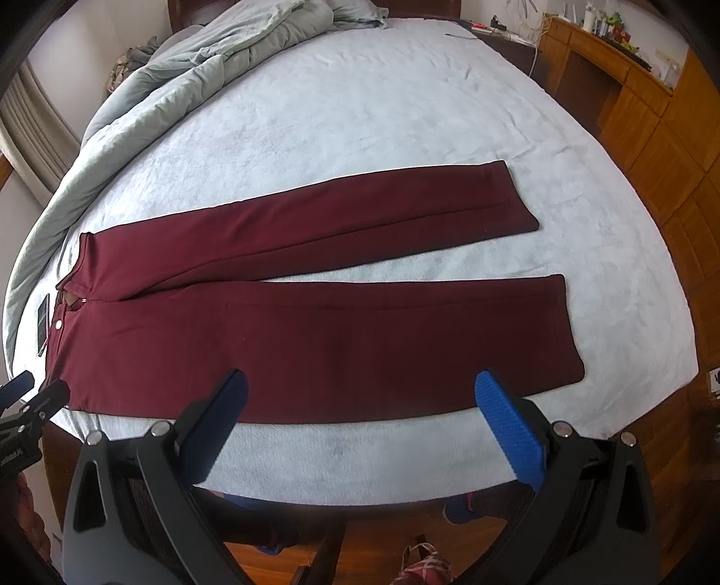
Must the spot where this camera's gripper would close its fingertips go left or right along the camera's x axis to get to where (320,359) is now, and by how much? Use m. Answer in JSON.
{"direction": "left", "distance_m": 0.042}

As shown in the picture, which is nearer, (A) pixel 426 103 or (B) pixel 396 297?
(B) pixel 396 297

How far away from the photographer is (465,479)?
0.231 metres

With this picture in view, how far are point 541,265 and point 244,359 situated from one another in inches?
15.15

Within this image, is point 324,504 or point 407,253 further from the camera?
point 407,253

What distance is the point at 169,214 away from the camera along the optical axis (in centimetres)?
41.9

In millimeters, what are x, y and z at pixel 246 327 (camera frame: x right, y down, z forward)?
(-134, 35, 308)

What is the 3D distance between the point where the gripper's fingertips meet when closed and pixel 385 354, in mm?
156

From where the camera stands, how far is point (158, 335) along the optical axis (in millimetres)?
307

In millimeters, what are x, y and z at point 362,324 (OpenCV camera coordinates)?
(4, 28, 297)

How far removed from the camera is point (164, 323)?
0.314 meters

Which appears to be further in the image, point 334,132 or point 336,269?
point 334,132

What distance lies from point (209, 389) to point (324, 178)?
34.8cm

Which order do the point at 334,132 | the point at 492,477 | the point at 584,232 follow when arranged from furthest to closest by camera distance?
the point at 334,132 > the point at 584,232 > the point at 492,477

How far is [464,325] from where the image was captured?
0.929ft

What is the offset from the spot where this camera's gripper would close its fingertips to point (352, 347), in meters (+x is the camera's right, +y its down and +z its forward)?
(-0.008, 0.015, 0.159)

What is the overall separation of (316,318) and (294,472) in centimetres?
17.5

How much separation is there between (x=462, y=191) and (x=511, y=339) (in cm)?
21.9

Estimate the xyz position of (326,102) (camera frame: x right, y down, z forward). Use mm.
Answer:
(-78, -472, 540)

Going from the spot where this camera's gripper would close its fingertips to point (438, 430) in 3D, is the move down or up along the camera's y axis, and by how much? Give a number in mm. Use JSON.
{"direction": "down", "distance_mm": 98}

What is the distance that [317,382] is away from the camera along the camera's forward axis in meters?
0.277

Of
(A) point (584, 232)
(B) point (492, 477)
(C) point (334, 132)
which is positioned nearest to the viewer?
(B) point (492, 477)

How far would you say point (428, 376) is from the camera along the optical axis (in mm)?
268

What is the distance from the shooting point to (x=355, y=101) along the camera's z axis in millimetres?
523

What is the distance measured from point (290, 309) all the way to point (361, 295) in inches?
3.28

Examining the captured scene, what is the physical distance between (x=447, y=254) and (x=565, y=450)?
0.292 meters

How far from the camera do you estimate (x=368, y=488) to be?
23.9cm
